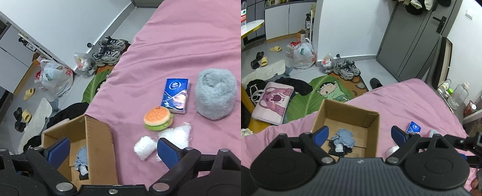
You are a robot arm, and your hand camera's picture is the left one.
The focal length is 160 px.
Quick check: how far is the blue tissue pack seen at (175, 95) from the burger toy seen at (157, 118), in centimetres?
They're about 6.0 centimetres apart.
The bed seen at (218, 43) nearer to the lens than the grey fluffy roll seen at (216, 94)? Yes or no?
no
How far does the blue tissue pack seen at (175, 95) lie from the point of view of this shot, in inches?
Somewhere near 12.3 inches.
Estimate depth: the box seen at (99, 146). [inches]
12.1 inches, roughly.
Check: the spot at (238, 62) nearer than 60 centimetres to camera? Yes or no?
yes
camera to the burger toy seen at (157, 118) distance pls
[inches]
Estimated at 11.7 inches.
